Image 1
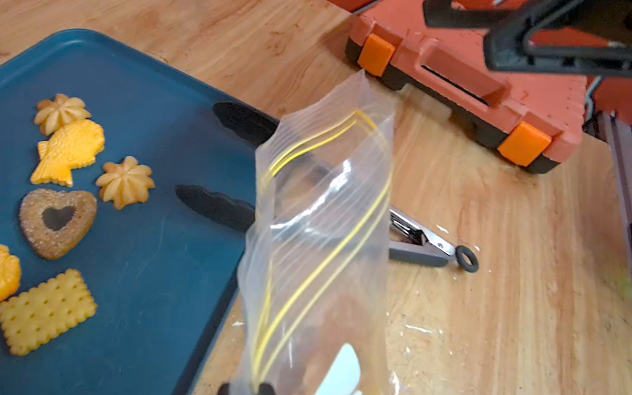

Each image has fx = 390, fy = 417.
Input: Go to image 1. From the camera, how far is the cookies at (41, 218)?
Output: Around 9.4 inches.
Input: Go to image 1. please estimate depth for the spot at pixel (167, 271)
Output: I'd say 10.3 inches.
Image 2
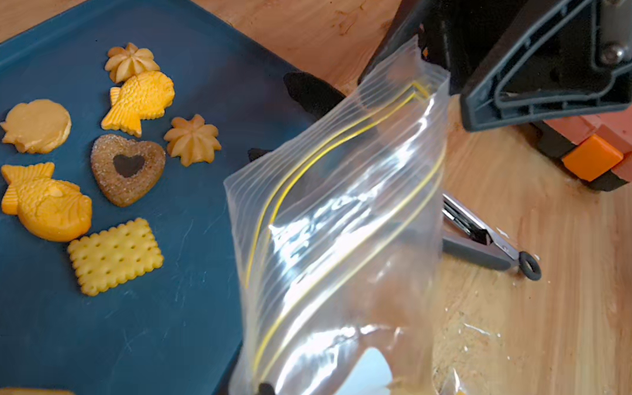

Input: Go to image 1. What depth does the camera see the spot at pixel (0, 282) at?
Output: The camera is 8.1 inches from the spot at pixel (0, 282).
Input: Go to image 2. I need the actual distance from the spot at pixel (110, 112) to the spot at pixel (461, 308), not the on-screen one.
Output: Estimated: 11.5 inches.
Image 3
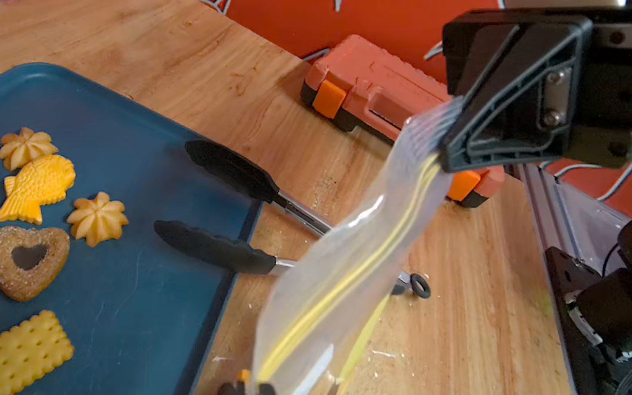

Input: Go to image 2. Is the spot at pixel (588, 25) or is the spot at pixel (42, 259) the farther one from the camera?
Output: The farther one is the spot at pixel (42, 259).
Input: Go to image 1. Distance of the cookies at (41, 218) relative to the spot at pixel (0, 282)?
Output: The distance is about 1.9 inches.
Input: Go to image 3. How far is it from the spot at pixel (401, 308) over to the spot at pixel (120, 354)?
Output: About 9.5 inches, straight-line.
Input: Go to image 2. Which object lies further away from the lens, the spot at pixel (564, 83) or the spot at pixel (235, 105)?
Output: The spot at pixel (235, 105) lies farther out.
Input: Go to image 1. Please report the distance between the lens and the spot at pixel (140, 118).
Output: 13.2 inches from the camera.
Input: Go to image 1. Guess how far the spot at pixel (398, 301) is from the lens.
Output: 12.8 inches or so.
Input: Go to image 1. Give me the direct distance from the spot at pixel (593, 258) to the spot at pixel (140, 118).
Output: roughly 17.7 inches
